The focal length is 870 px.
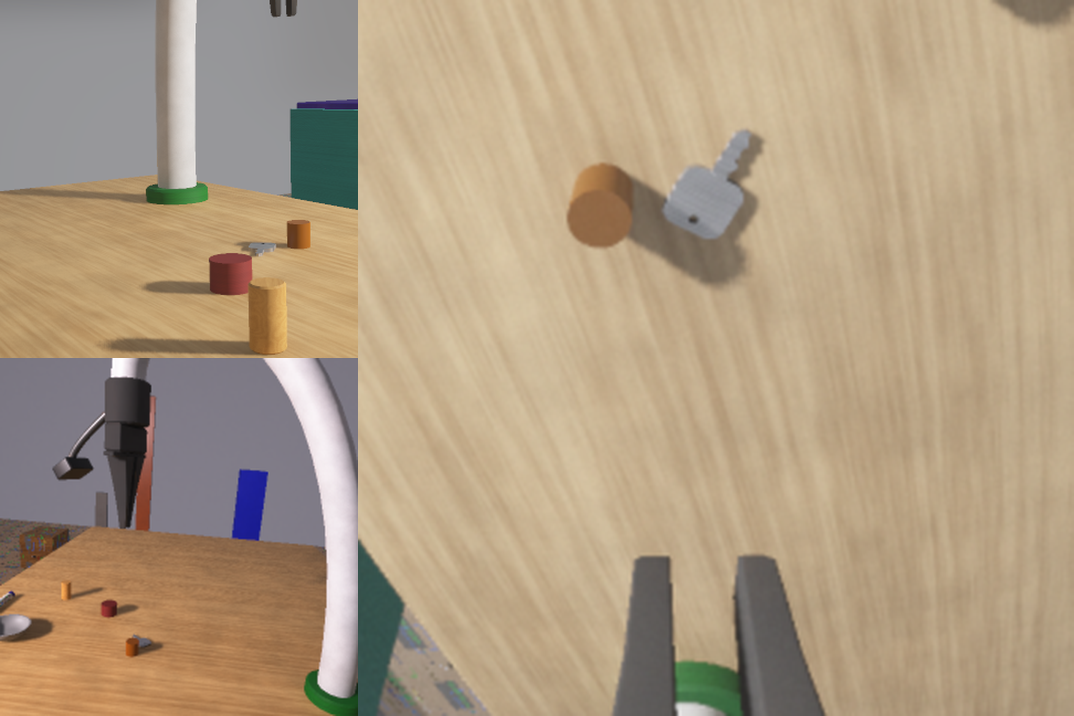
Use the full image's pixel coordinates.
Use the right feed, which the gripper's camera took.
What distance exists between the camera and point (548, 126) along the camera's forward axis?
310mm

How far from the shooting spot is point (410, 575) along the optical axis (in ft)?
1.469

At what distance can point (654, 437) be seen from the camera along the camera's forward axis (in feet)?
1.302

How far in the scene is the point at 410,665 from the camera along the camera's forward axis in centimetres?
189.2

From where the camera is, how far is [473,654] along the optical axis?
0.490 meters

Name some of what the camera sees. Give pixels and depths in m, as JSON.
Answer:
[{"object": "key", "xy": [708, 190], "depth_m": 0.324}, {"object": "cylinder", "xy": [600, 207], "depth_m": 0.303}]

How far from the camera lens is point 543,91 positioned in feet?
0.991

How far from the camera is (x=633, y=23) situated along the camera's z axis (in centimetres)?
29.0

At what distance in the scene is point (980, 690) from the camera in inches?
21.06
